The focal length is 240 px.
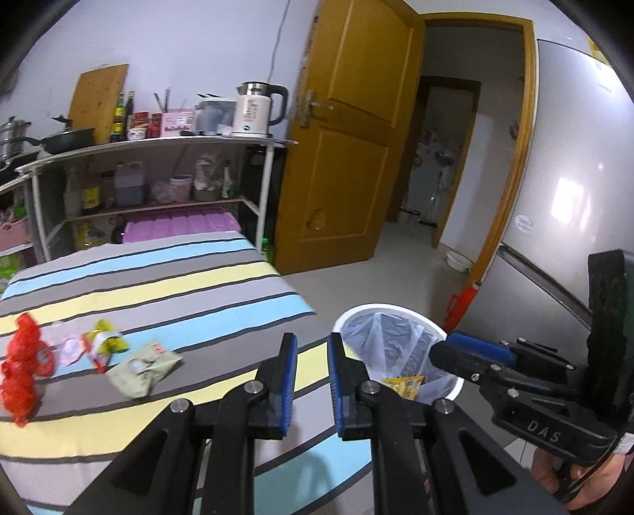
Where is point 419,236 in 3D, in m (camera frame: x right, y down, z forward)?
(1.256, -0.475, 2.676)

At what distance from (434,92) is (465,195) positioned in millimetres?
1490

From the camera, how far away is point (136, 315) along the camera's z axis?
0.257 meters

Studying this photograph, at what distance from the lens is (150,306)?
278 millimetres

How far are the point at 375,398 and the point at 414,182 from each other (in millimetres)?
3467

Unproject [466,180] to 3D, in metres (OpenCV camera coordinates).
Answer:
(1.549, -0.972, 1.971)

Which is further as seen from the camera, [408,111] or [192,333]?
[408,111]

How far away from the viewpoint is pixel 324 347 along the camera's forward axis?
29.2cm

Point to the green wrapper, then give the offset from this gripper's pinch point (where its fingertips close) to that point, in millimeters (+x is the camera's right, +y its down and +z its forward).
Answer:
(145, 369), offset (-167, 57, 54)

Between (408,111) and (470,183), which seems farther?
(470,183)

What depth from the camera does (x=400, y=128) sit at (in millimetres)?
1262

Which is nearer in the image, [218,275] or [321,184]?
[218,275]

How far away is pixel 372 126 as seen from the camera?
113.9cm

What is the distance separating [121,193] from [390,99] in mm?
1514

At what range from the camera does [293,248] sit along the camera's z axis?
1311 millimetres

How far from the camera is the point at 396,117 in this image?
3.903ft

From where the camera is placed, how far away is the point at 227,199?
1.144 m

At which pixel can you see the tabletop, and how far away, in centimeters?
(167,285), 32.3 centimeters

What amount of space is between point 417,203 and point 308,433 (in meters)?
3.573
